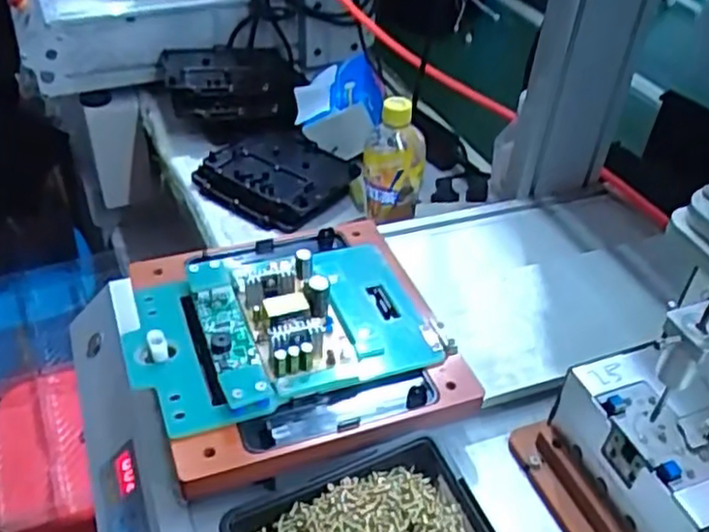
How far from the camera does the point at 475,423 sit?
0.524 m

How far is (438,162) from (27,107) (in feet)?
2.996

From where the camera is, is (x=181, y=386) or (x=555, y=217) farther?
(x=555, y=217)

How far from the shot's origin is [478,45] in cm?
146.1

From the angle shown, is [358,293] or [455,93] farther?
[455,93]

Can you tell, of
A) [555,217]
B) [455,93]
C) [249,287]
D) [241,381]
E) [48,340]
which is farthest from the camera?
[48,340]

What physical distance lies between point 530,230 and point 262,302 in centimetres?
31.3

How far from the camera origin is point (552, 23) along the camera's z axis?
633mm

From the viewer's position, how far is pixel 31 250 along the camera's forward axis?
4.316ft

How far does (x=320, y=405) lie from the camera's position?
45.9cm

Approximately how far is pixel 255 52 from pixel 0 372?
66.4cm

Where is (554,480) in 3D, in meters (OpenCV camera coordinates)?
(0.135, 0.144, 0.490)

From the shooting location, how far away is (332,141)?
1.004 m

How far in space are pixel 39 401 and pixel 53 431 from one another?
5.8 centimetres

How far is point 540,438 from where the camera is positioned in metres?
0.502

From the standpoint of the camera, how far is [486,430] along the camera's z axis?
52.9cm

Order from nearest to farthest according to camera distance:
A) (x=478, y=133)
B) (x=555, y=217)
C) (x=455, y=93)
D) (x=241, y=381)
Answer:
(x=241, y=381) < (x=555, y=217) < (x=455, y=93) < (x=478, y=133)

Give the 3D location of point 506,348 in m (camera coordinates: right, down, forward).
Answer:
(0.116, 0.063, 0.556)

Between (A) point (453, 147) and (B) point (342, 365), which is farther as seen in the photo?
(A) point (453, 147)

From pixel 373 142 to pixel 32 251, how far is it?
0.806 m

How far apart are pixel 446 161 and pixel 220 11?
0.427 m

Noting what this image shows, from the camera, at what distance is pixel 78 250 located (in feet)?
4.293

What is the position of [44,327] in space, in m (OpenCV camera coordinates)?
(-0.523, 0.104, 1.231)
